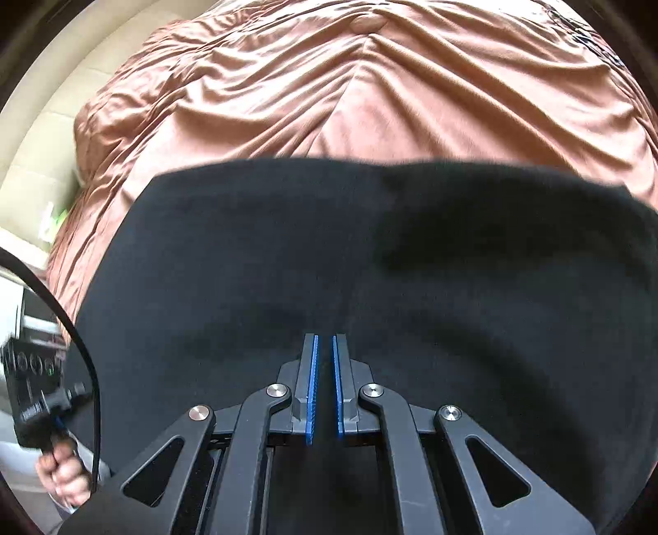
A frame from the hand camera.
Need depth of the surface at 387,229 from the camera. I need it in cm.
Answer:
15.6 cm
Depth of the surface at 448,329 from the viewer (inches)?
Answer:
5.2 in
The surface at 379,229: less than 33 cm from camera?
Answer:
yes
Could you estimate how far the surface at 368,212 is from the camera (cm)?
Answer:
16.3 cm
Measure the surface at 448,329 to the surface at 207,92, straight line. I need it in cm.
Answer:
54.2 cm
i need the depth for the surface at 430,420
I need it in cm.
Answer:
7.3 cm
